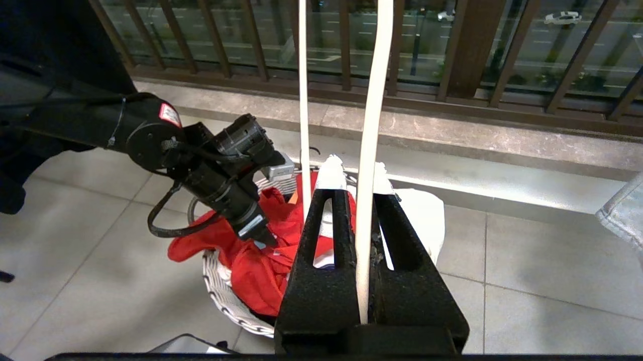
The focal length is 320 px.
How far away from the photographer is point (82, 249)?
1.061m

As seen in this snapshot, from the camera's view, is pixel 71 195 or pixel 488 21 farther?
pixel 71 195

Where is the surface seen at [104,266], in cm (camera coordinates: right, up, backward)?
(-67.9, -27.4, -101.1)

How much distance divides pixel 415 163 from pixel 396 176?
0.243 feet

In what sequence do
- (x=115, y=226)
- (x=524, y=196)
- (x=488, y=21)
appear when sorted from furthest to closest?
1. (x=115, y=226)
2. (x=524, y=196)
3. (x=488, y=21)

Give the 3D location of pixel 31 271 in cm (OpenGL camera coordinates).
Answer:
(-92.9, -29.7, -104.0)

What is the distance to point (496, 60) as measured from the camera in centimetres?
77.2

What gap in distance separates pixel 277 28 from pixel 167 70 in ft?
1.451

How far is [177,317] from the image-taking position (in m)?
0.884

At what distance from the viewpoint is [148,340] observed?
85.9 centimetres

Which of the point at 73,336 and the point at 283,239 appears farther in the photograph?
the point at 73,336

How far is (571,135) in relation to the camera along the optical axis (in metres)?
0.771

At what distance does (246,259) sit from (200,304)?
0.429 metres

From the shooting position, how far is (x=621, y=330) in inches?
28.85

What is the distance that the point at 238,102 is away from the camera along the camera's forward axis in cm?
100.0

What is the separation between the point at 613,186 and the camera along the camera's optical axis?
772 mm

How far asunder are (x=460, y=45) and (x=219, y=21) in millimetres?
631
